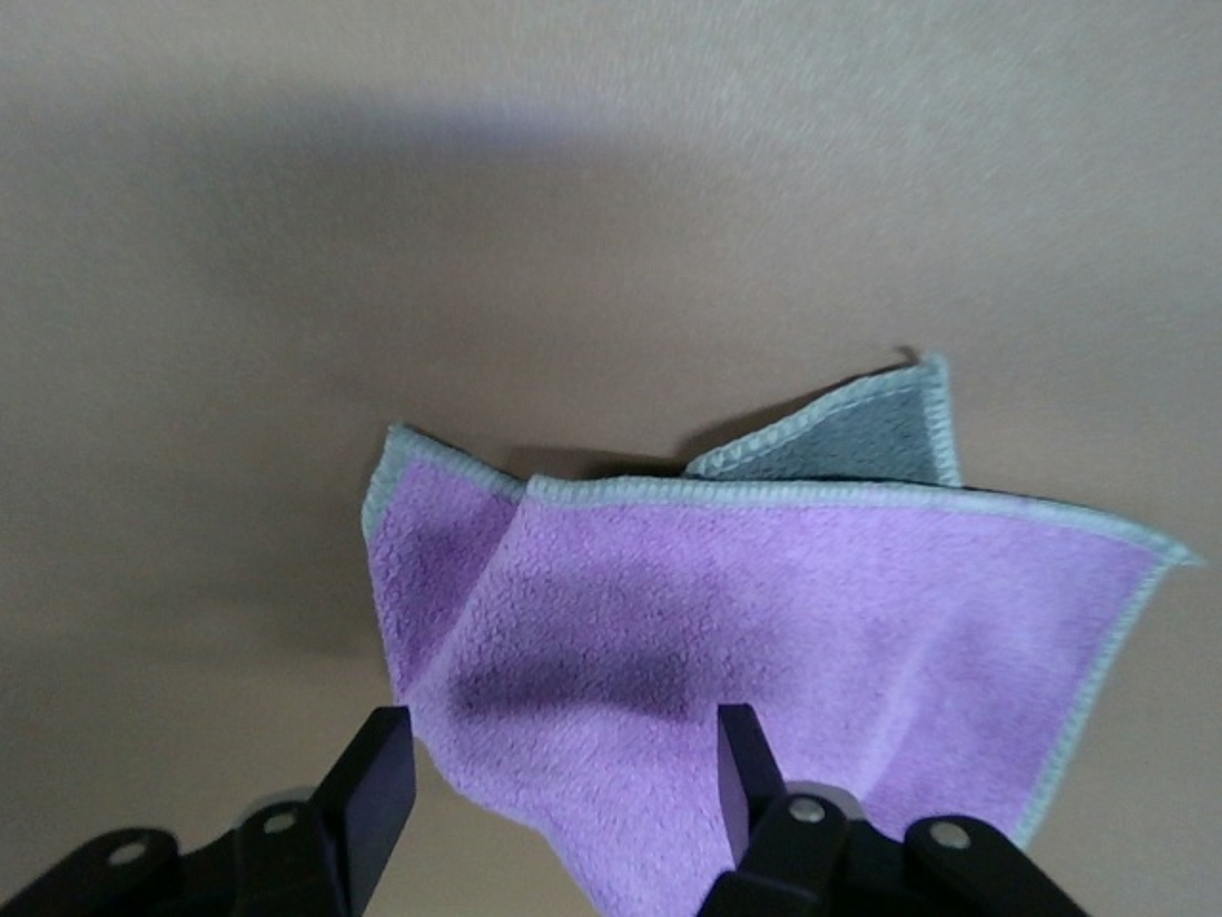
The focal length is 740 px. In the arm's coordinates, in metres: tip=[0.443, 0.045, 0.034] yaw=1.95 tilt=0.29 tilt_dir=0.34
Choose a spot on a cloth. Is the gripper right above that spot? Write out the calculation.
Cloth: pixel (562, 776)
Spot straight below the gripper: (568, 702)
Offset right in the picture: about -0.001 m
Offset up in the picture: about -0.014 m
Picture right, in the arm's axes = (cos(yaw), sin(yaw)) = (cos(1.95), sin(1.95)) = (-0.370, 0.929)
Picture up, in the arm's axes = (-sin(yaw), cos(yaw)) = (-0.929, -0.370)
Move = offset right * picture right + offset up * picture up = -0.001 * (-0.370, 0.929) + (-0.014) * (-0.929, -0.370) = (0.013, 0.004) m
Target = tip + move = (0.443, 0.045) + (0.013, 0.004) = (0.456, 0.049) m
Distance to move = sqrt(0.013^2 + 0.004^2) = 0.014 m
Lined up (within 0.02 m)? 0.014 < 0.02, so yes
